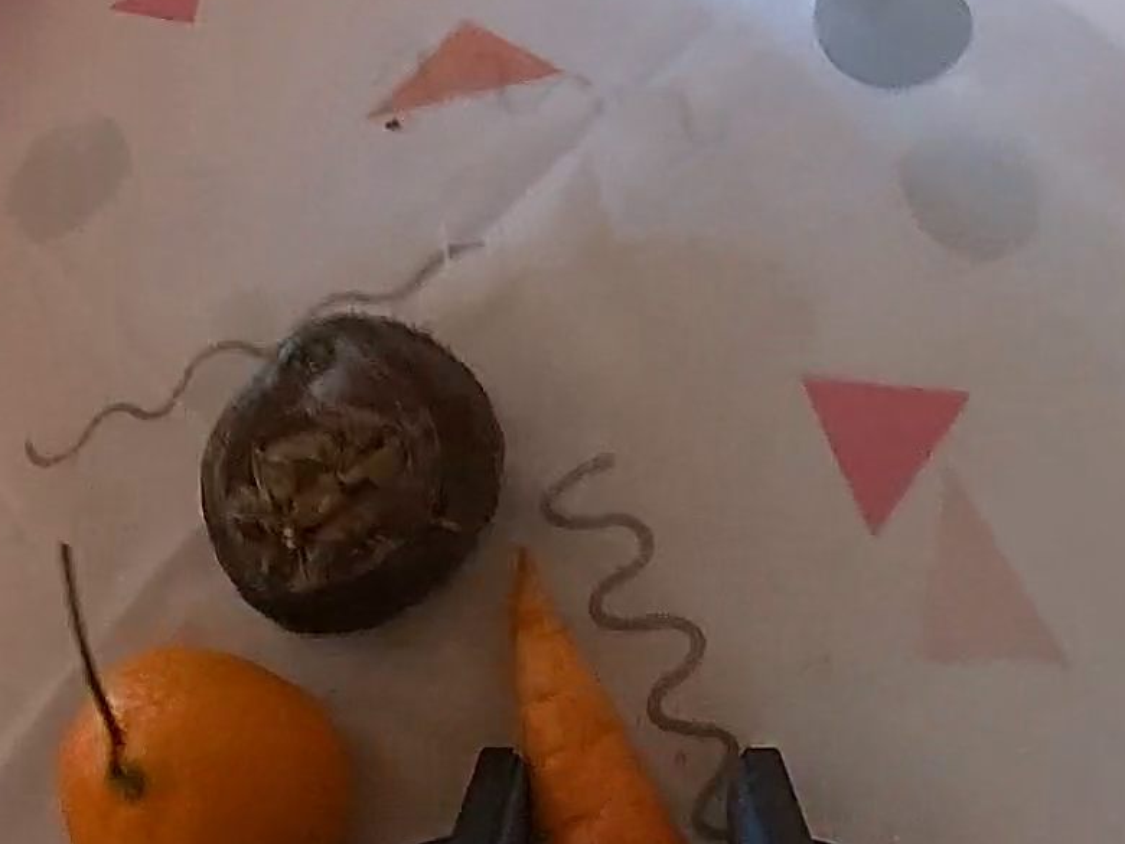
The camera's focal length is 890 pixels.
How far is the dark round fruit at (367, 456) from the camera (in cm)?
12.2
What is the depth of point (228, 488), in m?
0.11
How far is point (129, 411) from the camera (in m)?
0.14
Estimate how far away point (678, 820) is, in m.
0.12
